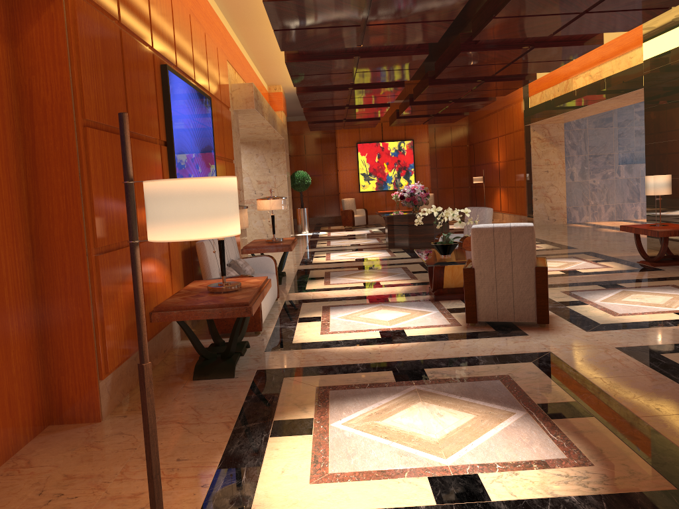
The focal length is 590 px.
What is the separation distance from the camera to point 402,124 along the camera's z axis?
760 inches

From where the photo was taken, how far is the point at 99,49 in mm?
3909

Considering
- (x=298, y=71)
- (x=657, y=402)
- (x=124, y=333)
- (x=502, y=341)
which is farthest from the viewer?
(x=298, y=71)

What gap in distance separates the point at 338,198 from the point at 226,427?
19.5 m

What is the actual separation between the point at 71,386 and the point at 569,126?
15.1 m

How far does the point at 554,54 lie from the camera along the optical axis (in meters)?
9.35

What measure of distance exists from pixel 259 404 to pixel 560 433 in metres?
1.83

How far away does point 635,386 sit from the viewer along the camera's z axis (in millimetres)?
3741

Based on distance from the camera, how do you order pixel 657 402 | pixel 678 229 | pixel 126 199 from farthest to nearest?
pixel 678 229
pixel 657 402
pixel 126 199

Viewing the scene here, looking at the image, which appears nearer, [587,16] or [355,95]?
[587,16]

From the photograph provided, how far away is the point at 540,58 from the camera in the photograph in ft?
31.7

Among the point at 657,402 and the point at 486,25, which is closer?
the point at 657,402

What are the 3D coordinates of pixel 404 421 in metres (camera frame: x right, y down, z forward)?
(0.37, 1.11, 3.41)

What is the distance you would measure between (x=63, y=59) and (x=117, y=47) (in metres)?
0.80

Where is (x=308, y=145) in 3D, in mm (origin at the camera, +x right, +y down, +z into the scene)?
(-1188, -3297, 22636)

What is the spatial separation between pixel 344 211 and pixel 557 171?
6978mm

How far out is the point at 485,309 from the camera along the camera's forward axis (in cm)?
542

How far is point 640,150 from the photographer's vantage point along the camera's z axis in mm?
16321

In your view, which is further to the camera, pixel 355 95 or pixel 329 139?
pixel 329 139

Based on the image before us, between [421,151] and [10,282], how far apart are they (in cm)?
1810

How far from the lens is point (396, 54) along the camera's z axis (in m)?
8.82

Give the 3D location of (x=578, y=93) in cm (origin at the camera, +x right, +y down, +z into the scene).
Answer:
(508, -292, 1249)

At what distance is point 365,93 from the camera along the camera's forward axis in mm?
12166
